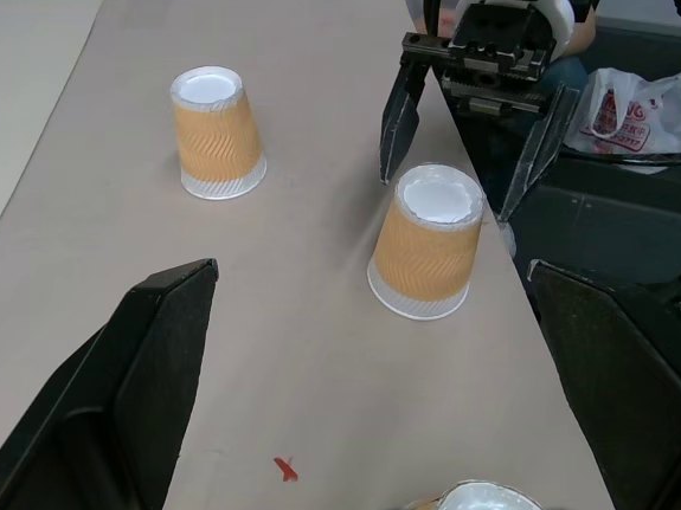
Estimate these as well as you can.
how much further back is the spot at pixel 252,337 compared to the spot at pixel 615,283 Approx. 229 mm
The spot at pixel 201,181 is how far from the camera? Approx. 385 mm
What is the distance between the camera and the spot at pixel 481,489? Approx. 184 mm
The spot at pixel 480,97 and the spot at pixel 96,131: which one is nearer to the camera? The spot at pixel 480,97
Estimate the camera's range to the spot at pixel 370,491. Approx. 251 mm
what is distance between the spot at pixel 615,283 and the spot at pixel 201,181 Approx. 352 mm
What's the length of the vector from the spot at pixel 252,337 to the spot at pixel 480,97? Approx. 210 mm
